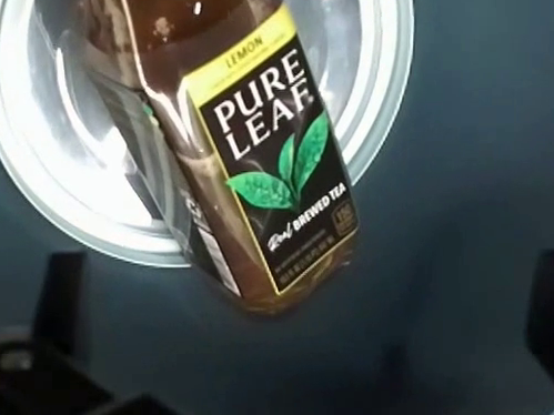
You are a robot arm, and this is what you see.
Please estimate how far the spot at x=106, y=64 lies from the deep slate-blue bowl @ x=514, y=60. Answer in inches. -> 6.6
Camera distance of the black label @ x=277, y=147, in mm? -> 296
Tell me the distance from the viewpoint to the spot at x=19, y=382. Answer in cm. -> 10.8
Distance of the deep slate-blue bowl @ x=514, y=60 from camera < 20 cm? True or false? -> False
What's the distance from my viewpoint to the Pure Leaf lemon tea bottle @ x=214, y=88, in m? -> 0.270
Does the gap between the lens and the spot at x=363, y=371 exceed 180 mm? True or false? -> True
